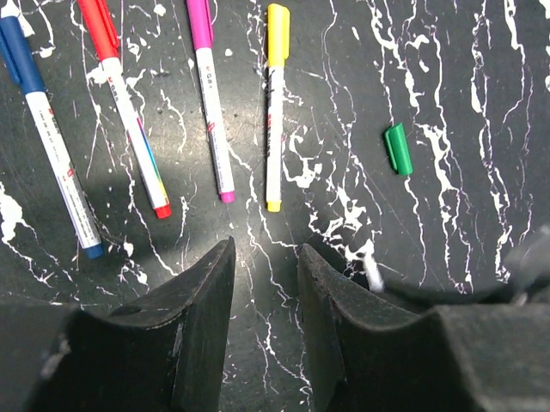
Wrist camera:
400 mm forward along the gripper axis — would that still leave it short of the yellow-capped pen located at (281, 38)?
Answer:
no
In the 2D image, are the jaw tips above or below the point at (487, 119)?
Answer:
below
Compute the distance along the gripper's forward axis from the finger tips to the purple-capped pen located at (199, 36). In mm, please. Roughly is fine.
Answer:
136 mm
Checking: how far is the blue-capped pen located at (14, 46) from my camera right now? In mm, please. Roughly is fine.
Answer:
180 mm
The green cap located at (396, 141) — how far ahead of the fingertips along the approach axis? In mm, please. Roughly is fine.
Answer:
132 mm
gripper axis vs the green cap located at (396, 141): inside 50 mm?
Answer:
no
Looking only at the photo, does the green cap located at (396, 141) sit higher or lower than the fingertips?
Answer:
higher
